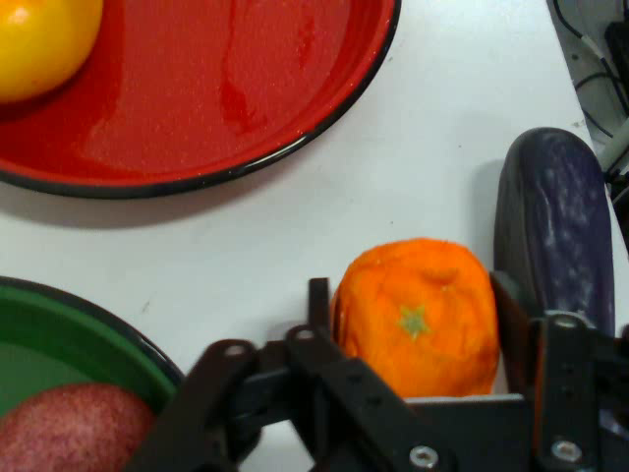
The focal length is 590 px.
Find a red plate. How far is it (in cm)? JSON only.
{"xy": [247, 88], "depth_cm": 28.5}
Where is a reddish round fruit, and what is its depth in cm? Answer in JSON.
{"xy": [74, 428], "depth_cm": 17.6}
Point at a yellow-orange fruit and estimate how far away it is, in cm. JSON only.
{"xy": [39, 40], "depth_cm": 25.1}
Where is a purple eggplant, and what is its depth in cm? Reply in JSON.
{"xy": [552, 226], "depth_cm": 22.7}
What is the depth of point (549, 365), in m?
0.12
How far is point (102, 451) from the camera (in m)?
0.17
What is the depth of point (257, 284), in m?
0.25
